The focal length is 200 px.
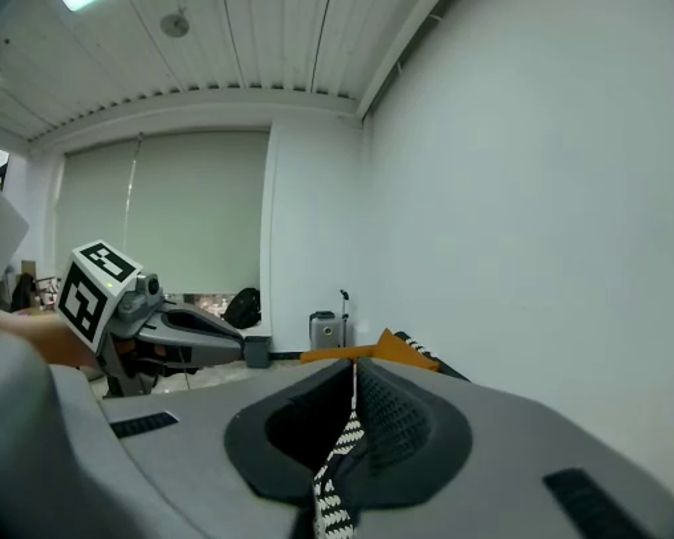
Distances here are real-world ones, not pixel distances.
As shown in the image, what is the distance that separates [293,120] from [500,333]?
2794mm

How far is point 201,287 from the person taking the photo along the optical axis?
7.588ft

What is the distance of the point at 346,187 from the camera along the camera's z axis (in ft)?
7.387

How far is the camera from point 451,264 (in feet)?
3.133

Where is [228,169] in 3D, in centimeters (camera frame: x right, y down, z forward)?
(-137.6, -123.6, 220.5)

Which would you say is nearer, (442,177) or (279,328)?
(442,177)

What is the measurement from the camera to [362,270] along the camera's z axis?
221.3cm

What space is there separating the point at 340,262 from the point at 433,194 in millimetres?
1383

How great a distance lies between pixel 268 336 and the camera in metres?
2.251

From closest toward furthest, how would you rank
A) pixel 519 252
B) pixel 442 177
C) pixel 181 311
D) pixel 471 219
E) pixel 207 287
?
pixel 181 311 < pixel 519 252 < pixel 471 219 < pixel 442 177 < pixel 207 287

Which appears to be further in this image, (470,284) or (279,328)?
(279,328)

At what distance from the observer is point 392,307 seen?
5.167 feet

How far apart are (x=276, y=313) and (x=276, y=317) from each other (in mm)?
48

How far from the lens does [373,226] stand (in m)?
1.973

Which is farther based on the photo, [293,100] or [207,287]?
[207,287]

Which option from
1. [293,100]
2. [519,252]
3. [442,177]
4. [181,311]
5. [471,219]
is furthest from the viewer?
[293,100]

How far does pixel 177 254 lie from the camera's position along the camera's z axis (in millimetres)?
2196

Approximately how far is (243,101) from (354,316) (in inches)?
114.92

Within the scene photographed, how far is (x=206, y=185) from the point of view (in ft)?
7.130

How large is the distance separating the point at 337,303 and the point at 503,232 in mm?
1900

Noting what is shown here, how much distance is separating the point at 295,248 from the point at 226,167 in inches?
54.99

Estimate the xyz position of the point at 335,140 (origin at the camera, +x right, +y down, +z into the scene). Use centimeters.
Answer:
(-4.1, -157.9, 218.3)

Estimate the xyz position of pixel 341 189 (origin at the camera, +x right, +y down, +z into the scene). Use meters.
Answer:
(0.048, -0.940, 2.244)
